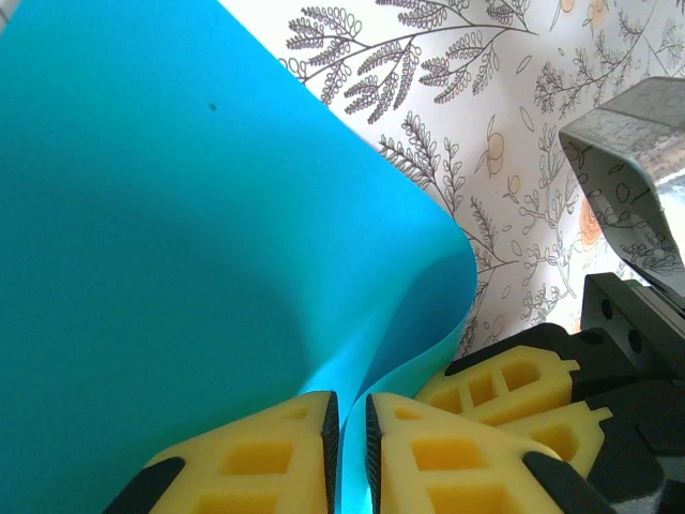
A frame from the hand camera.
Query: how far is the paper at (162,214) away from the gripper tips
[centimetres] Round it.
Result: 6cm
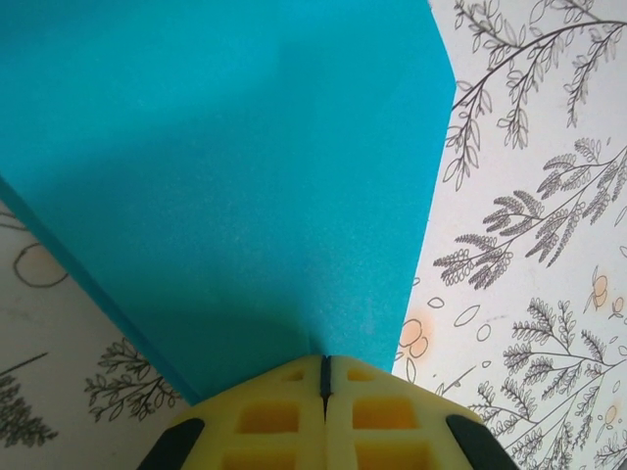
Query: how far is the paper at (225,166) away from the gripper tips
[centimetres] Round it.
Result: 5cm
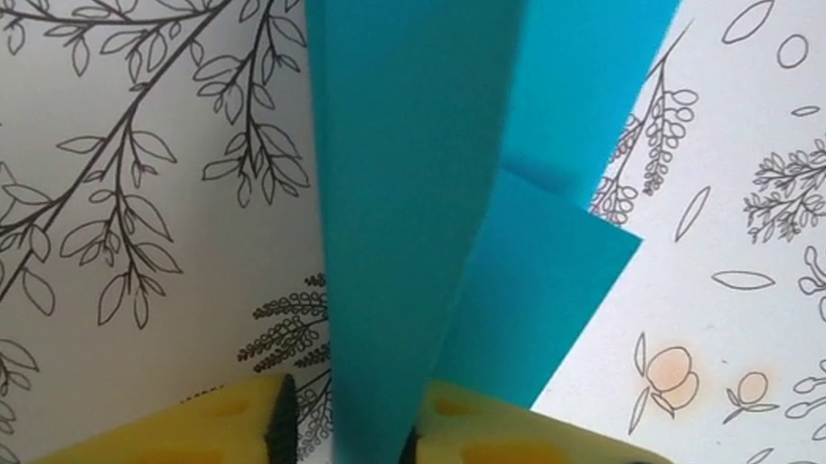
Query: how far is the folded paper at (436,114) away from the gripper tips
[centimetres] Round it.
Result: 5cm
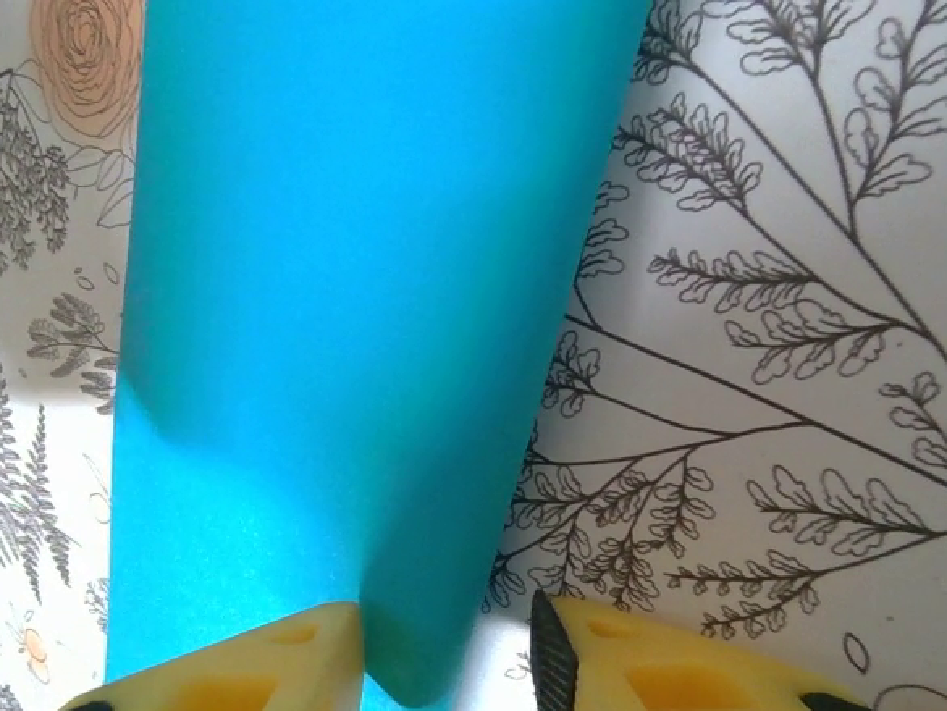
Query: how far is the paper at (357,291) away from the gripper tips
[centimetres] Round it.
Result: 5cm
